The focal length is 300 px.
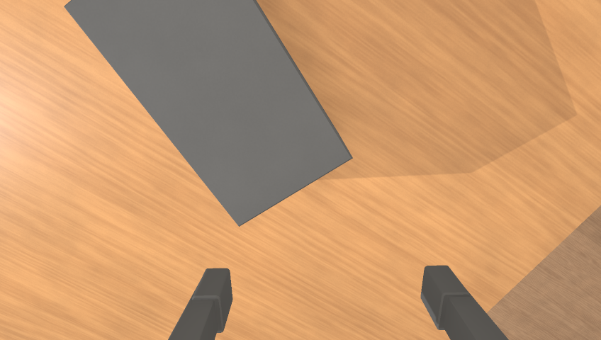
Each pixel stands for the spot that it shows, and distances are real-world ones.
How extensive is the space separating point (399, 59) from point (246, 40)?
0.116 m

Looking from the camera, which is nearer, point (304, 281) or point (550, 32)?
point (550, 32)

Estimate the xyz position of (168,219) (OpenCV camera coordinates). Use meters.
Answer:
(-0.107, 0.041, 0.245)

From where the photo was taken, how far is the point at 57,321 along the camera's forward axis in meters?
0.278

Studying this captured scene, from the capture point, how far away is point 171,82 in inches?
5.63

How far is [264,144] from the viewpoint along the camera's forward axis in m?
0.152

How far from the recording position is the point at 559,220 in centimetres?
24.2

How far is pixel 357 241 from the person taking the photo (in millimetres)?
249

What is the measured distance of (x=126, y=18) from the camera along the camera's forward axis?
13.5 cm

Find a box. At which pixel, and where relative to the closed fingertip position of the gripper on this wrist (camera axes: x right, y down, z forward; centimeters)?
(220, 94), offset (-4.9, -8.2, 2.2)

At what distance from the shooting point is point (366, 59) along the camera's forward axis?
8.10 inches

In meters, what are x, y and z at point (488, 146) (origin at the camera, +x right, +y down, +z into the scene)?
(0.139, -0.018, 0.223)

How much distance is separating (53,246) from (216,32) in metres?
0.242

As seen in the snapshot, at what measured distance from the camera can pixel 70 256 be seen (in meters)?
0.256

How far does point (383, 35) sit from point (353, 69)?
0.095ft

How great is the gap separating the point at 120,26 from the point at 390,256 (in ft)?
0.785

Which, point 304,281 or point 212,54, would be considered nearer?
point 212,54
